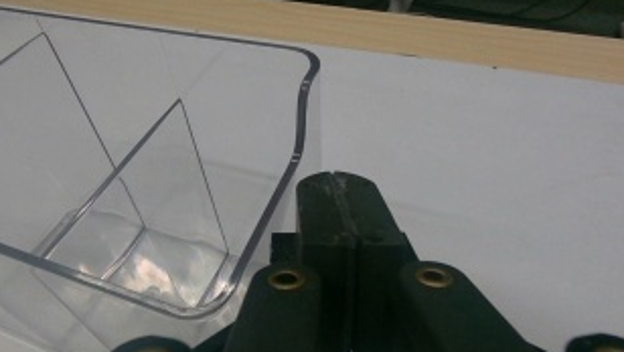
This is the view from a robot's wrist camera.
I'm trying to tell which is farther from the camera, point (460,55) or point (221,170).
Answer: point (460,55)
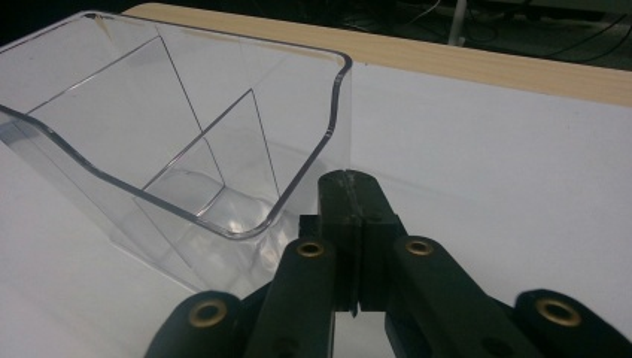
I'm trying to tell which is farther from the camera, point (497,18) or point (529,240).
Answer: point (497,18)
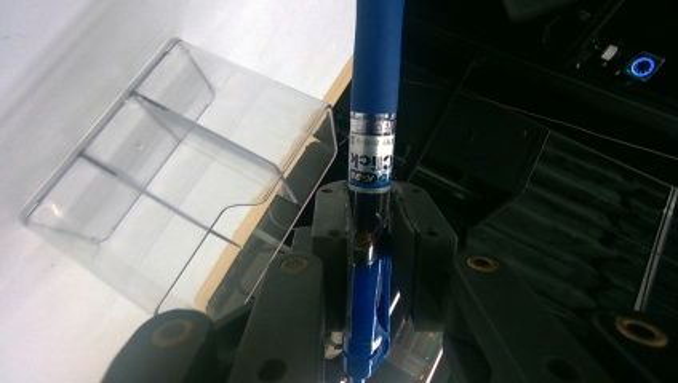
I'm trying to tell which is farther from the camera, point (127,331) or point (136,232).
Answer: point (127,331)
